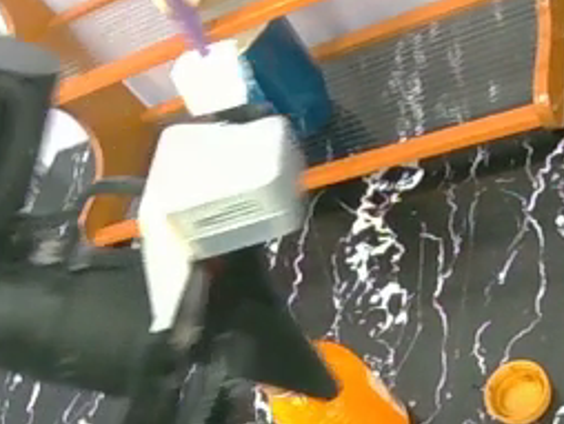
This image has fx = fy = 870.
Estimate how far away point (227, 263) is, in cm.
31.5
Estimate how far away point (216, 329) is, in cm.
31.9
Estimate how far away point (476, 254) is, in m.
0.63
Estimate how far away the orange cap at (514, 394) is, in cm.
55.4
